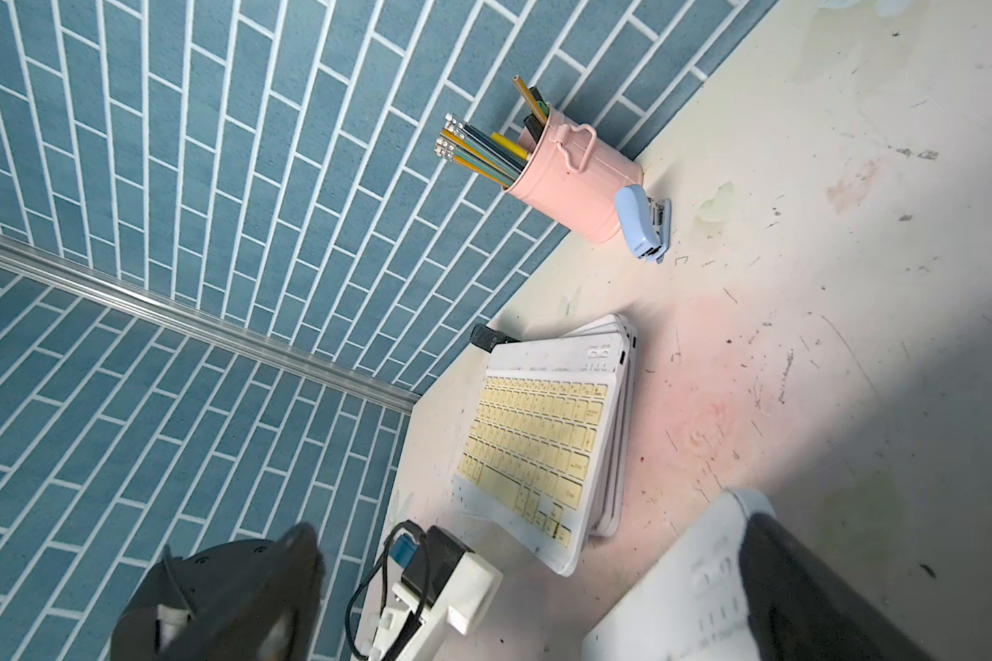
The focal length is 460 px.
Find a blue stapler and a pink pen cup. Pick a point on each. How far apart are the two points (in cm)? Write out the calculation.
Blue stapler: pixel (642, 213), depth: about 38.0 cm
Pink pen cup: pixel (574, 176), depth: about 43.9 cm
Gap across the image: about 6.3 cm
Depth gap = 43.9 - 38.0 = 5.9 cm
Total distance = sqrt(gap across the image^2 + depth gap^2) = sqrt(6.3^2 + 5.9^2) = 8.6 cm
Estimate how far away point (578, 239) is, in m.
0.55
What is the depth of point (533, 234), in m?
0.64
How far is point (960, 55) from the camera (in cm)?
23.1
